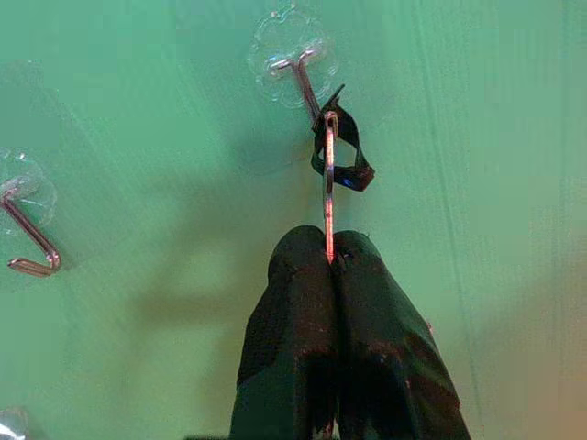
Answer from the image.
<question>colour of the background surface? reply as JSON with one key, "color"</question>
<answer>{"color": "green"}</answer>
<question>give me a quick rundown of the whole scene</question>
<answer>Two dark gripper fingers are pinching a thin metal piece, seen edge-on, with a black strap looped through its far end. The strap is right by a hook mounted on a flat surface. Another hook is off to the left, and a shiny clear item is partly cut off in the bottom left corner.</answer>
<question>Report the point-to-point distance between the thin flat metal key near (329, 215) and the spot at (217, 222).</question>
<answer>4cm</answer>
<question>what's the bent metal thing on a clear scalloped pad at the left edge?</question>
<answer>It's a stick-on wall hook.</answer>
